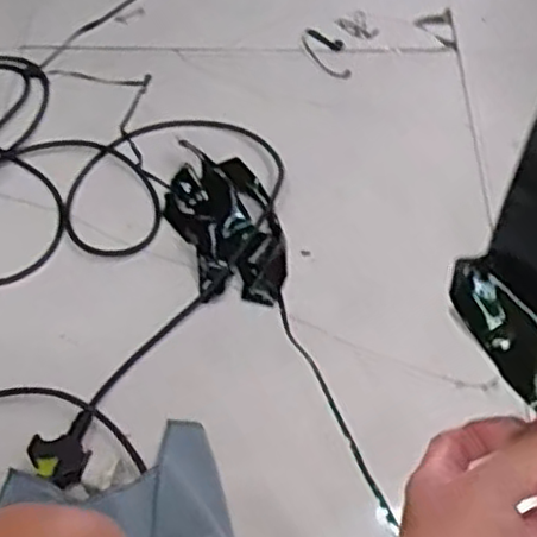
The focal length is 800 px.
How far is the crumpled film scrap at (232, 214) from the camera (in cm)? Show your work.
Opposite edges: (182, 140), (270, 306)
Actual span: about 21.7 cm
Span in the image = sqrt((270 - 182)^2 + (306 - 140)^2) = 188 px
Depth = focal length * actual span / span in the image = 800 * 21.7 / 188 = 92.3 cm
